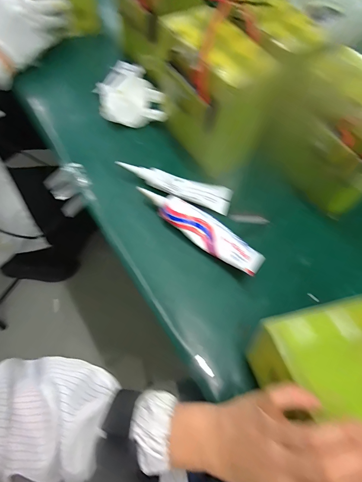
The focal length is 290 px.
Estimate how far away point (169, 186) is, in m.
0.393
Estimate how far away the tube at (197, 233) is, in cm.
36.2
